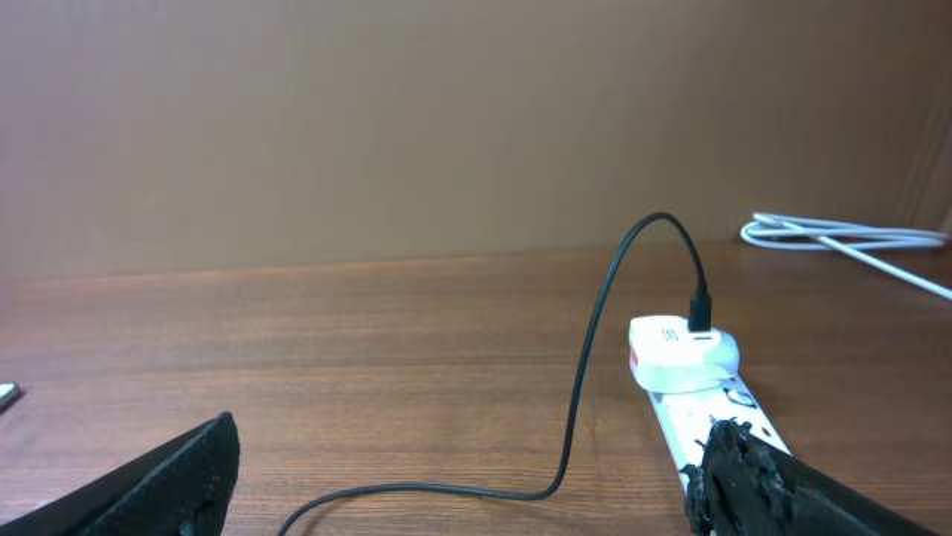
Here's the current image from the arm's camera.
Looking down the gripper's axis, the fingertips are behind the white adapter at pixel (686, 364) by 20 centimeters.
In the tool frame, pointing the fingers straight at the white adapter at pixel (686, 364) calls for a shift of 14 centimeters right and 12 centimeters down.
